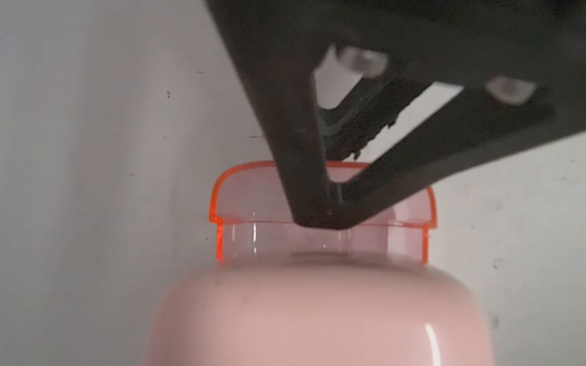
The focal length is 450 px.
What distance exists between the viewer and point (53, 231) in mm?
178

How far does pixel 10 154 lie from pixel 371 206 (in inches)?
6.53

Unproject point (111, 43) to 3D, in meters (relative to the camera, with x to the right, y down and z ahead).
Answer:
(-0.073, -0.053, 0.175)

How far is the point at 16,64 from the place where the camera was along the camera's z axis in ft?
0.617

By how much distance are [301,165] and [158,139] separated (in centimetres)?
10.6

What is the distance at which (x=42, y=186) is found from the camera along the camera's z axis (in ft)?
0.593

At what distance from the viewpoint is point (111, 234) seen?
0.561ft

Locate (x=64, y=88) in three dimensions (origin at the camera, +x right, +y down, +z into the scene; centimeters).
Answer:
(-9.3, -3.6, 18.0)

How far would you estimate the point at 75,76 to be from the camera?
17.9 cm

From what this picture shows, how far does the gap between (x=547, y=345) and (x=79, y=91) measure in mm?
183

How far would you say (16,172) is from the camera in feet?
0.606

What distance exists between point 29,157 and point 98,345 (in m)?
0.076

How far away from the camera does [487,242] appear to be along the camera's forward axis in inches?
5.37

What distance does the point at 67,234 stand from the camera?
0.176 meters

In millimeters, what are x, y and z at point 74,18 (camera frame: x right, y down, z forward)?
(-91, -64, 181)

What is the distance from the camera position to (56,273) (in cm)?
17.7

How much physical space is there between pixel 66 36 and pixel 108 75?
0.093ft

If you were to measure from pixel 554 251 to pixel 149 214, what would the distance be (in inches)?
5.27
